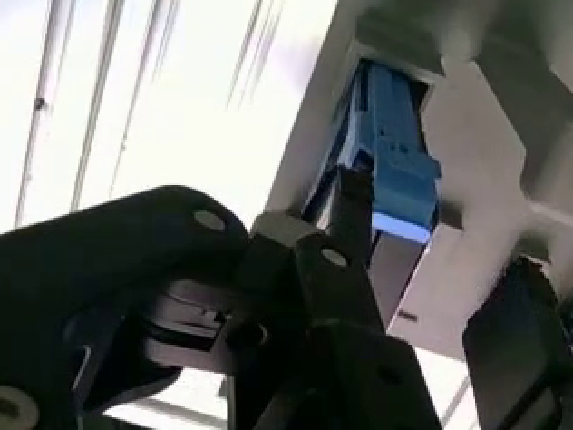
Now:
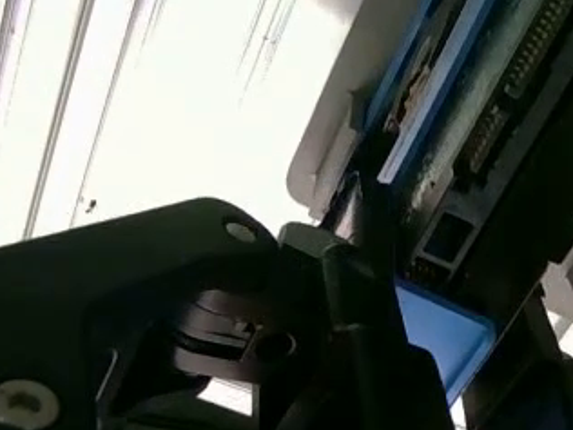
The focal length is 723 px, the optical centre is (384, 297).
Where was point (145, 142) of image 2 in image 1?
hidden
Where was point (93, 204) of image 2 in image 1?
hidden
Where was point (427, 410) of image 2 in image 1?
on the gripper
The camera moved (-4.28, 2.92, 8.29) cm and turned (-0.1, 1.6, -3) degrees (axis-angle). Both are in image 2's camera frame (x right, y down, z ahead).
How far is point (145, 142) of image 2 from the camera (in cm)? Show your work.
Same point in image 1: hidden, so can't triangulate
Depth by eye ~ 27.4 cm
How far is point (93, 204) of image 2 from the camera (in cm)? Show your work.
Same point in image 1: hidden, so can't triangulate
Depth by eye ~ 28.7 cm
